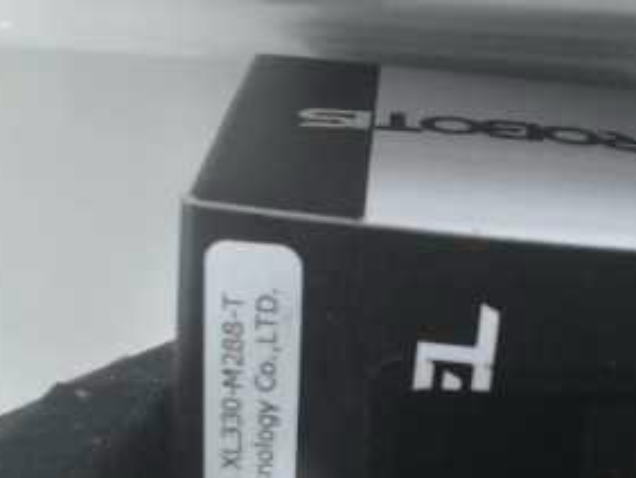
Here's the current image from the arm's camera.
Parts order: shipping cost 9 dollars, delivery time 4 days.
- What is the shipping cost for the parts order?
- The shipping cost is 9 dollars.
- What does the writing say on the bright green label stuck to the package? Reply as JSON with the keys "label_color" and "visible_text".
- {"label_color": "white, not bright green", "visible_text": "XL330-M288-T, and below it part of a company name ending in Co.,LTD."}
- Depth comparison between the point at x=330, y=30 and the box near x=427, y=438: which is farther?
- the point at x=330, y=30
- How far is the point at x=294, y=461 from where the picture was taken?
- 12.8 centimeters
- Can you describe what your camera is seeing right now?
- A close-up of the corner of a black and silver ROBOTIS box with a white label, set against a pale background with something dark at the lower left.
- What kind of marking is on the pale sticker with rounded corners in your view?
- It has dark printed lettering running sideways along it.
